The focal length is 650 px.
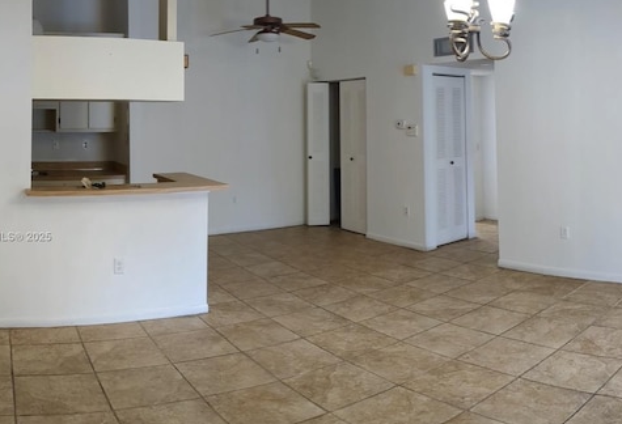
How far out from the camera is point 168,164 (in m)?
7.85

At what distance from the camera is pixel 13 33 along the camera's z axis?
13.9 ft

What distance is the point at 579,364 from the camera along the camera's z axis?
374 centimetres

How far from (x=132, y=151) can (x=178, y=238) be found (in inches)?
123

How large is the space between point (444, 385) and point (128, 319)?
2.30 meters

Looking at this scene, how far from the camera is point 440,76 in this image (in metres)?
7.40

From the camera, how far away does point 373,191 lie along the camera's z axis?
7.92 meters

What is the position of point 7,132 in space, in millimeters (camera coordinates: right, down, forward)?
(-1999, -520, 4248)

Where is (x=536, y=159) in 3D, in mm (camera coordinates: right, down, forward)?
(2129, -499, 6163)

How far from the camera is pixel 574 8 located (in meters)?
5.85

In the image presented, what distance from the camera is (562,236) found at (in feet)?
19.8

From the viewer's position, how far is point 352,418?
3002 mm

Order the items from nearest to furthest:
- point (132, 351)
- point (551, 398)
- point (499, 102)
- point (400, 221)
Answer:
point (551, 398) → point (132, 351) → point (499, 102) → point (400, 221)

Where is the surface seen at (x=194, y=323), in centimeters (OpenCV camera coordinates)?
(-82, 79, 451)

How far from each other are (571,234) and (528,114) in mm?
1202

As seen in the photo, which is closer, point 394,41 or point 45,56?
point 45,56

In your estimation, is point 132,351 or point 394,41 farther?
point 394,41

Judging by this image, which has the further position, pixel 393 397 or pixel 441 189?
pixel 441 189

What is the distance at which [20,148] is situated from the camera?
4280mm

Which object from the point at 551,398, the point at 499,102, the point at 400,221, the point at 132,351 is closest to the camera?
the point at 551,398

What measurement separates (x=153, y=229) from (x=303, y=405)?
6.51 ft

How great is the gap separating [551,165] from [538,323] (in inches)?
81.2

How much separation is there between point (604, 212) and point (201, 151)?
4.66 meters
